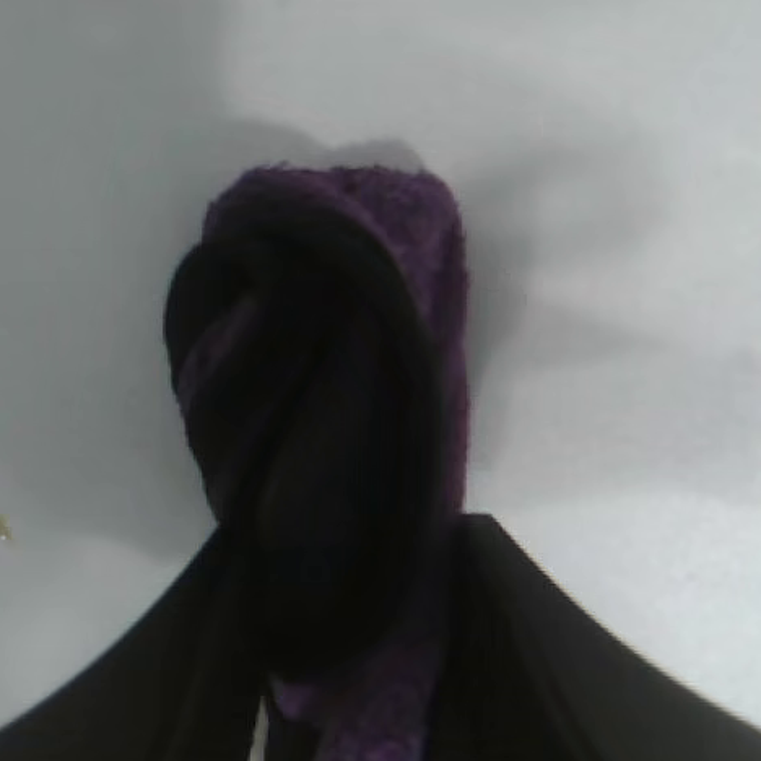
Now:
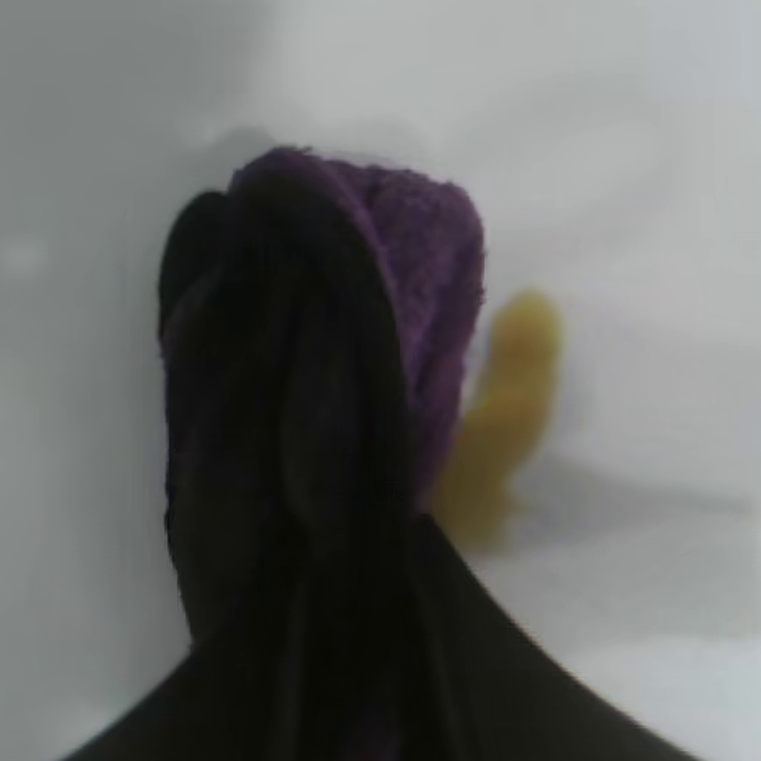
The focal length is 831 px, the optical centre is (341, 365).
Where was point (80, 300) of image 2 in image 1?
out of view
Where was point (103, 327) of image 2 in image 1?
out of view
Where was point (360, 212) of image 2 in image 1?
moved
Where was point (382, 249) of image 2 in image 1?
moved
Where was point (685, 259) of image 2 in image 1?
out of view
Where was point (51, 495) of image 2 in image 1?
out of view
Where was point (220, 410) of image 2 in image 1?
moved
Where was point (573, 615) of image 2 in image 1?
out of view
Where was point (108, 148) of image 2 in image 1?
out of view
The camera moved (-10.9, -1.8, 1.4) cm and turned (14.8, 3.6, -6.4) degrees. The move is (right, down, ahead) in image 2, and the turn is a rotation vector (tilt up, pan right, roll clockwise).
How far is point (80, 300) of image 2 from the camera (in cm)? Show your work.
In image 1: out of view, so can't triangulate
Estimated depth ≈ 13.6 cm
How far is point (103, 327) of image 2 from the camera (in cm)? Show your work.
In image 1: out of view, so can't triangulate
Estimated depth ≈ 13.5 cm
